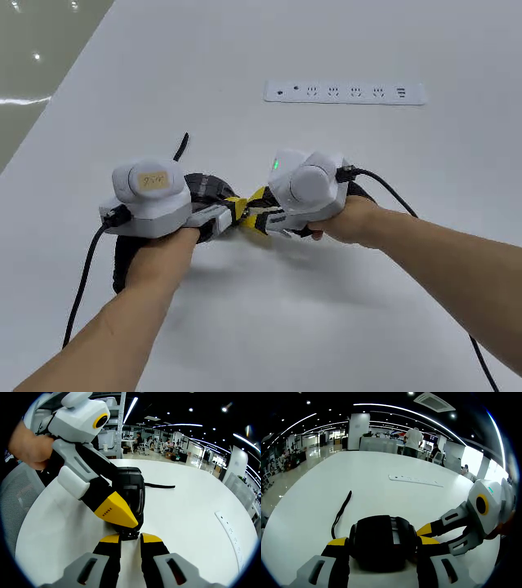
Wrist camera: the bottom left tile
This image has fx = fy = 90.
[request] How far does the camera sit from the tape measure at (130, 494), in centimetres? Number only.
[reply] 10.3
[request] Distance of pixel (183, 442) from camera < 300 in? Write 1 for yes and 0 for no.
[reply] 1
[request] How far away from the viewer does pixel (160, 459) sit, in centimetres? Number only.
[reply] 368.5
